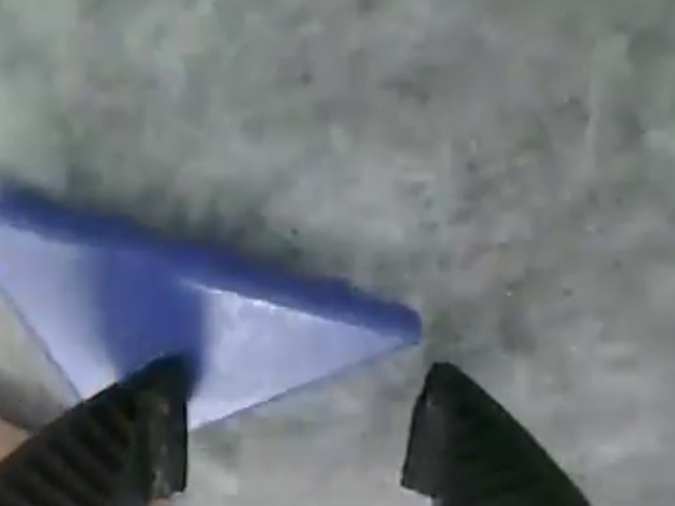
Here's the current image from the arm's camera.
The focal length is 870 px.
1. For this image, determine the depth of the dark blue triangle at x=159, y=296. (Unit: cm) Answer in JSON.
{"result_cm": 11.8}
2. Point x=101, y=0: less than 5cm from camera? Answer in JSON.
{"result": false}
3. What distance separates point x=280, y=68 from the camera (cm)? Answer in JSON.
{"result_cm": 10.9}
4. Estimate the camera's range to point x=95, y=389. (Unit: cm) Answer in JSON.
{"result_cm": 12.6}
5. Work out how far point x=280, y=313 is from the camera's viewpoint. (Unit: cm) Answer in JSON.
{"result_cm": 12.0}
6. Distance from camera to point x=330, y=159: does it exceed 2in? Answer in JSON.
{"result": true}
